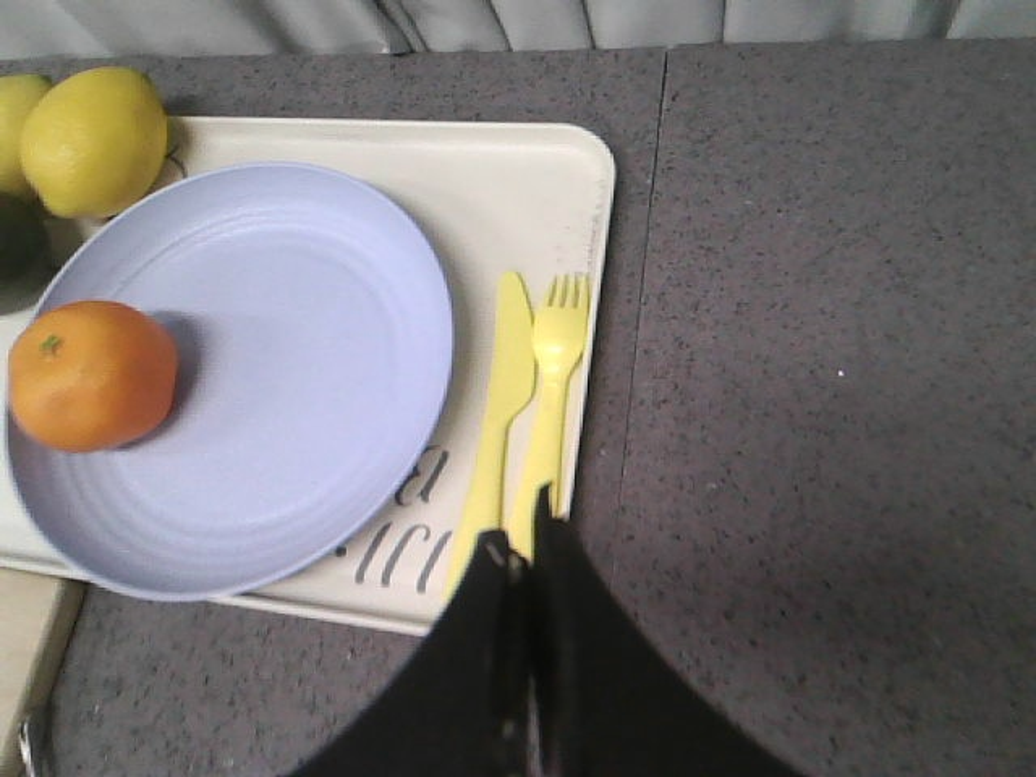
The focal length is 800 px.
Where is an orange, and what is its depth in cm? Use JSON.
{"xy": [91, 368], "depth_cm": 34.7}
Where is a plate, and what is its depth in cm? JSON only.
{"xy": [300, 295], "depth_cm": 41.8}
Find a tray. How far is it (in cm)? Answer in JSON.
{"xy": [502, 195], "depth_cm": 41.9}
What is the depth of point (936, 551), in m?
0.32
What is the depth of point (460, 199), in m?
0.42
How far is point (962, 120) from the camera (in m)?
0.40
